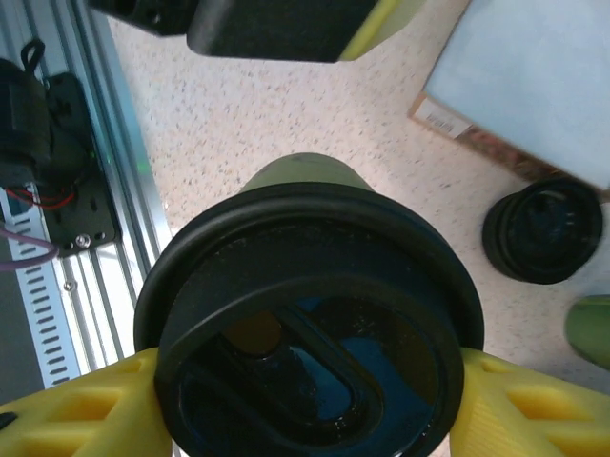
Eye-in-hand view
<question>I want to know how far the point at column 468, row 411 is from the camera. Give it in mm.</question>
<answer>80 mm.</answer>
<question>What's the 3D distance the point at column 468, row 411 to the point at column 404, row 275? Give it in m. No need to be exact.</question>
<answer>0.03 m.</answer>
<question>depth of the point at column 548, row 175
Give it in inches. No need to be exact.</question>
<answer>14 in.</answer>
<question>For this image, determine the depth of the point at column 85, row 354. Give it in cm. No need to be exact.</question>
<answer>38 cm.</answer>
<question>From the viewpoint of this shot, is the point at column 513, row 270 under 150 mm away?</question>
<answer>No.</answer>
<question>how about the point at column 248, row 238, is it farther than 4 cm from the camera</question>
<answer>Yes.</answer>
